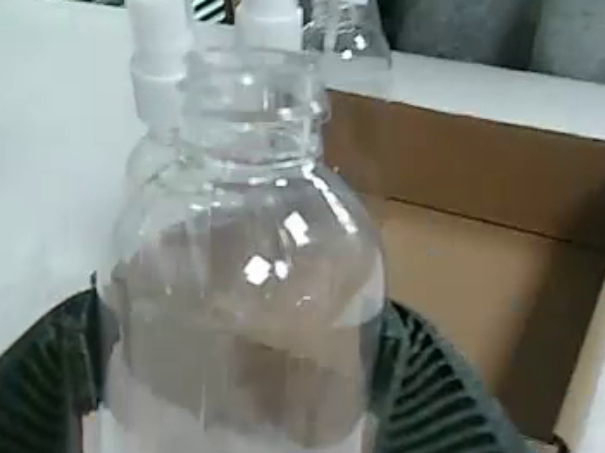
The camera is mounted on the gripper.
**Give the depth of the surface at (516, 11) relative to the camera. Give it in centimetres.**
49.6cm

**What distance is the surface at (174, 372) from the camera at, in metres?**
0.124m

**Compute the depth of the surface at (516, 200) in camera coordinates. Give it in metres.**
0.367m

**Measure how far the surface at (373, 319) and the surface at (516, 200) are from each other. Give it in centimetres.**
25.9cm

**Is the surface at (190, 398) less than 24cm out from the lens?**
yes

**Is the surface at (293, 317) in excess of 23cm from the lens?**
no

